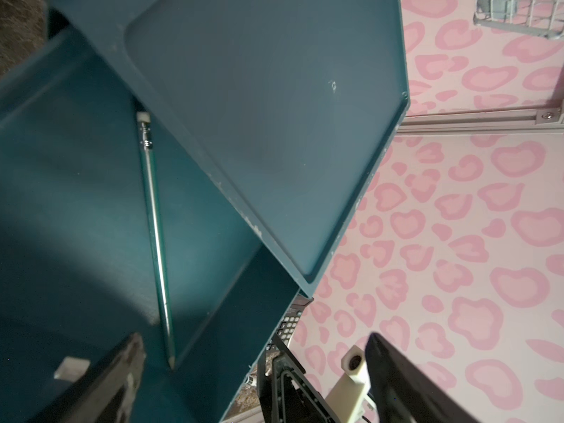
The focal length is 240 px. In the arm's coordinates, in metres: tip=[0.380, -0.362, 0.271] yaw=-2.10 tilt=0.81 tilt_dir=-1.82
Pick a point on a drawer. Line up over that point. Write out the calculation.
Drawer: pixel (51, 219)
Going straight down, the gripper lands at: (151, 262)
Error right in the image: about -0.046 m
Error up in the image: about 0.038 m
Image right, in the arm's axes = (cos(yaw), sin(yaw)) = (cos(-2.10), sin(-2.10)) = (-0.505, -0.863)
Image up, in the arm's axes = (-sin(yaw), cos(yaw)) = (0.863, -0.505)
Move = error right * image right + error up * image up = -0.046 * (-0.505, -0.863) + 0.038 * (0.863, -0.505) = (0.056, 0.021) m
Target = tip + move = (0.380, -0.362) + (0.056, 0.021) = (0.436, -0.341) m
Distance to move = sqrt(0.056^2 + 0.021^2) = 0.060 m
Lined up before moving (within 0.02 m)? 0.060 >= 0.02, so no
